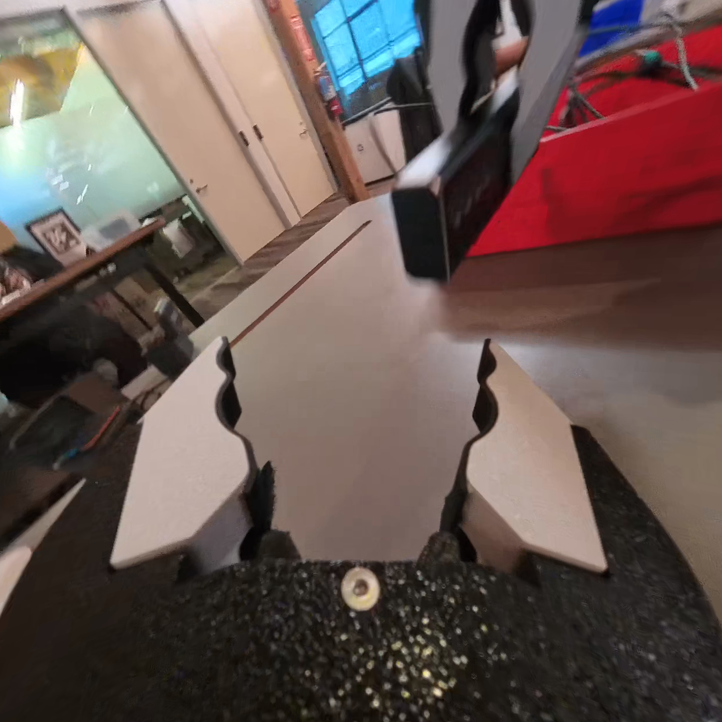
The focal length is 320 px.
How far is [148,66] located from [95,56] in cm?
46.0

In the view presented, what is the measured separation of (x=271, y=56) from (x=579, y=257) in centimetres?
548.2

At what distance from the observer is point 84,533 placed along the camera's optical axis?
0.193 feet

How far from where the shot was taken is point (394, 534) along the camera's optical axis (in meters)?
0.183

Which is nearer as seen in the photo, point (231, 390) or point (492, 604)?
point (492, 604)

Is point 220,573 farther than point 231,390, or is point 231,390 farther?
point 231,390

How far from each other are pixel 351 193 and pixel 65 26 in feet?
8.955

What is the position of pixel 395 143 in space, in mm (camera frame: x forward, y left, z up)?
(4073, -429, 2709)

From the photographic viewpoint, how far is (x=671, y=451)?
16.2 cm

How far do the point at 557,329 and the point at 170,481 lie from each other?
0.270m

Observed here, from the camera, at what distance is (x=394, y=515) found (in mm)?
192

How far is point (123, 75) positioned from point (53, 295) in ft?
10.308

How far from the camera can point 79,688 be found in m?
0.041

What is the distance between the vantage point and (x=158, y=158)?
132.65 inches

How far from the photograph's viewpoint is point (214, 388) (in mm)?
96

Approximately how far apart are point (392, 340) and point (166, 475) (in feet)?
0.888

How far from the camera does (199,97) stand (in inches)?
139.60

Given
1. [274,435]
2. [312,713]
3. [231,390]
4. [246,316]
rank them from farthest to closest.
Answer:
[246,316], [274,435], [231,390], [312,713]

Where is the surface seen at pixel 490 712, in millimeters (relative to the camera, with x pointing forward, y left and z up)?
(38, -16, -43)

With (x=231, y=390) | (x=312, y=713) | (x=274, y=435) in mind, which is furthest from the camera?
(x=274, y=435)

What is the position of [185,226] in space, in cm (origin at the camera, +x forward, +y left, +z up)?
(374.7, 204.7, 155.9)

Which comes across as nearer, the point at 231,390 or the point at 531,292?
the point at 231,390

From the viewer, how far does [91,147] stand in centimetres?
295.4
